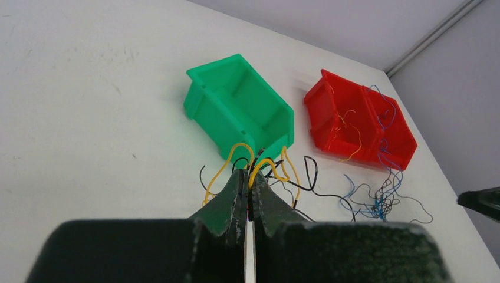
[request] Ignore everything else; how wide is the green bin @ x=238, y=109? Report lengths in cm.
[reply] Somewhere near 13.1 cm.
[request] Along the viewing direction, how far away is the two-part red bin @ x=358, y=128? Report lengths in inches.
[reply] Around 22.2 in.
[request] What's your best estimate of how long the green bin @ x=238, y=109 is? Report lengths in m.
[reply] 0.186 m.
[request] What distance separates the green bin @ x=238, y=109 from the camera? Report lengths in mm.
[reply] Roughly 485 mm.
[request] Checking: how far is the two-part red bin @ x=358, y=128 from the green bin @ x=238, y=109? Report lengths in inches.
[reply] About 10.8 in, straight-line.
